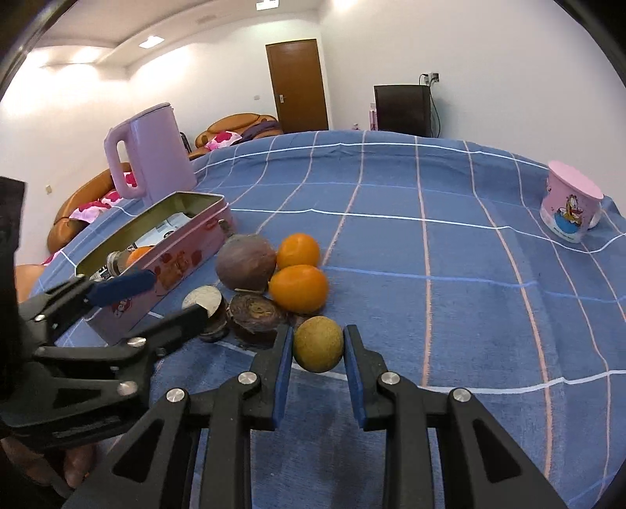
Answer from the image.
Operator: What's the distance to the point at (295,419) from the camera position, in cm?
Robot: ~11.4 cm
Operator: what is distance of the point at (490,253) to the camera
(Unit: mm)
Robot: ~185 mm
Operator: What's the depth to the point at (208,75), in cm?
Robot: ~279.4 cm
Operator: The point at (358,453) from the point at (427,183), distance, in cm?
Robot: ~34.1 cm
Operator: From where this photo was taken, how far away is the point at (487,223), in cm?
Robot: ~22.4 cm
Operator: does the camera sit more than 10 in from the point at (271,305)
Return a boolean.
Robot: false
